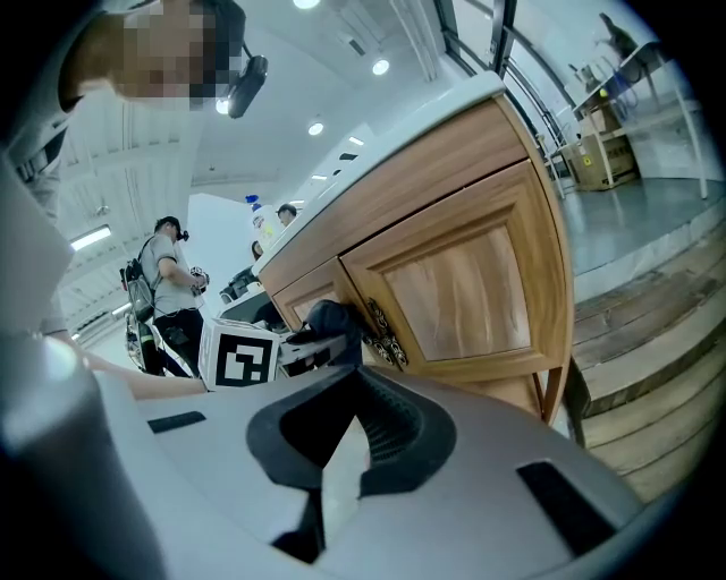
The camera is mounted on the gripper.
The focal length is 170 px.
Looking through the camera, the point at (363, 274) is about 26.3 cm away.
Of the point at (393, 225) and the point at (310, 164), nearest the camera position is the point at (393, 225).
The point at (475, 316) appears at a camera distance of 20.8 cm.
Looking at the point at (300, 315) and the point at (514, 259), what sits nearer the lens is the point at (514, 259).
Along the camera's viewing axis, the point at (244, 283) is 237.1 cm out.
